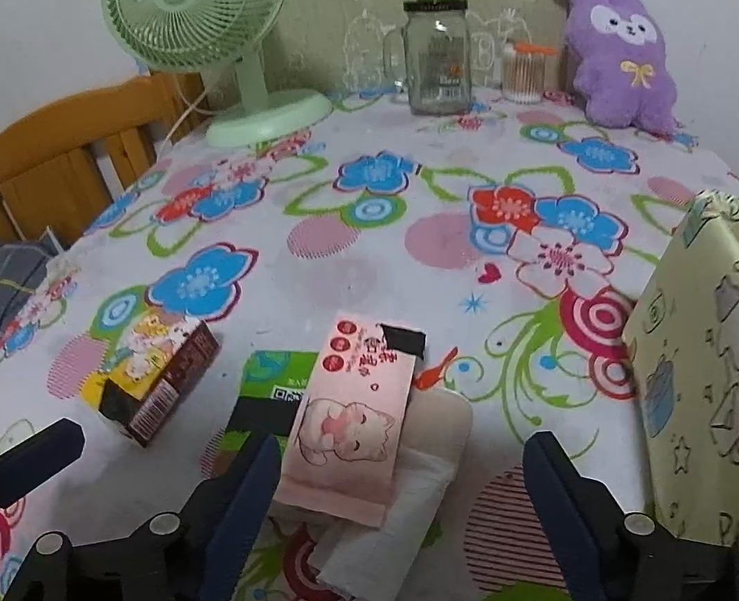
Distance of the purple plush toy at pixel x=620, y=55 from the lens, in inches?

The depth is 14.4 inches.

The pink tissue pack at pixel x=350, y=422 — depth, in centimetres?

About 15.2 centimetres.

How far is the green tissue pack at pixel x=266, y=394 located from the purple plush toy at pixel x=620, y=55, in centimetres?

49.7 centimetres

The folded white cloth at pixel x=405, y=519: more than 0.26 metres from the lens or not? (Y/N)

N.

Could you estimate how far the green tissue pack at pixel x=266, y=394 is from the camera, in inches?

The green tissue pack at pixel x=266, y=394 sits about 6.9 inches away.

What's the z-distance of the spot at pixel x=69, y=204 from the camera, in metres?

Around 0.747 metres.

